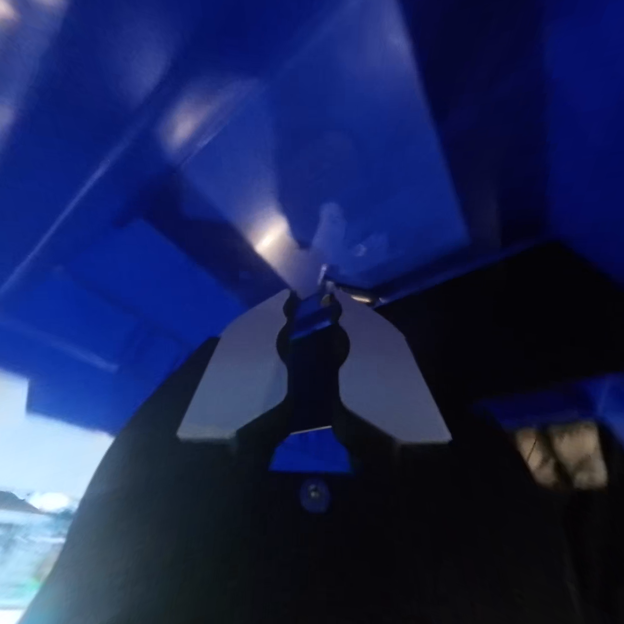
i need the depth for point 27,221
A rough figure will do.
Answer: around 10 cm
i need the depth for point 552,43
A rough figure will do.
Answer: around 9 cm
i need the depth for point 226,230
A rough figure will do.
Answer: around 15 cm
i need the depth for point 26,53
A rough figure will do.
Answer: around 9 cm
